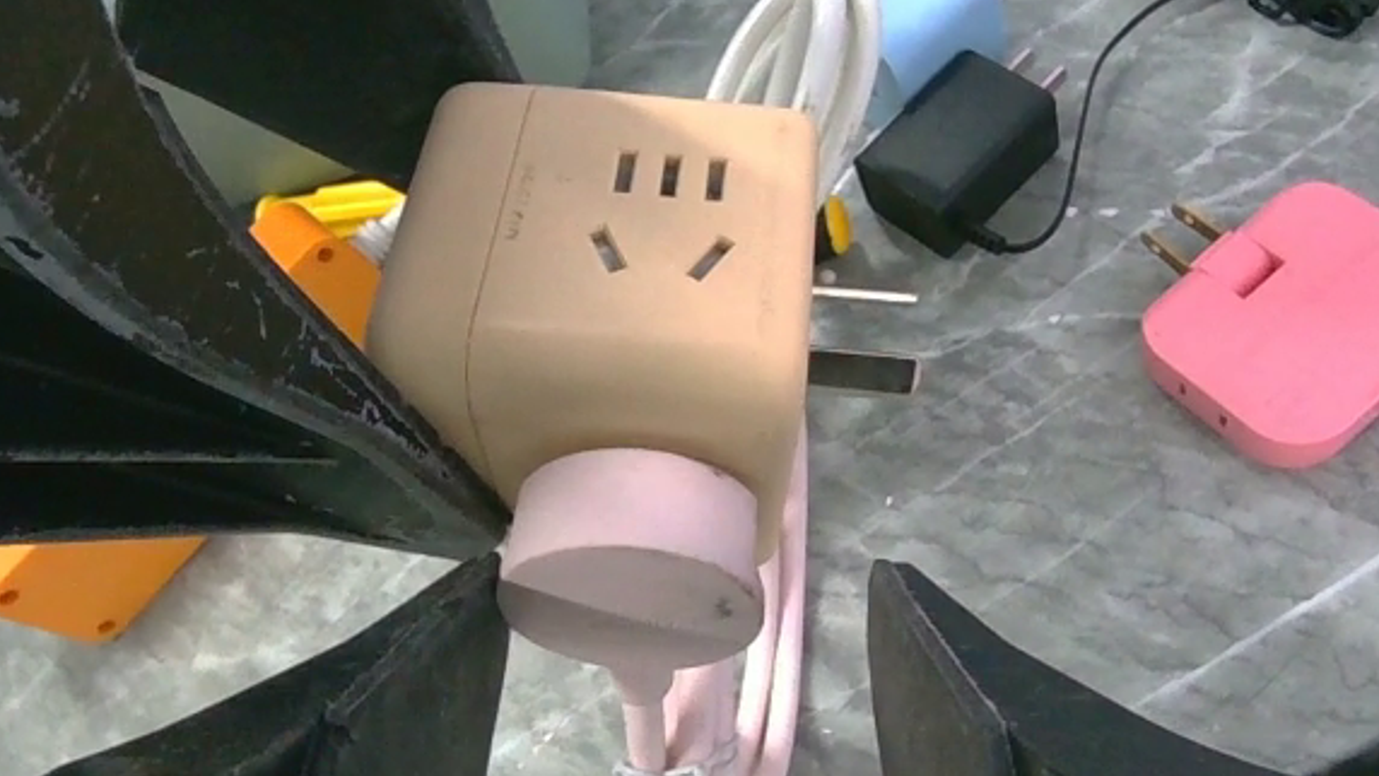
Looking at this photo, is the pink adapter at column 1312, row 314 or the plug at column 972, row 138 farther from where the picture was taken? The plug
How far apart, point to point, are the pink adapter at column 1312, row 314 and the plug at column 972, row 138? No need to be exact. 10 cm
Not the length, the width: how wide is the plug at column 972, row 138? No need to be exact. 4 cm
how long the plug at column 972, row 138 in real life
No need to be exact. 6 cm
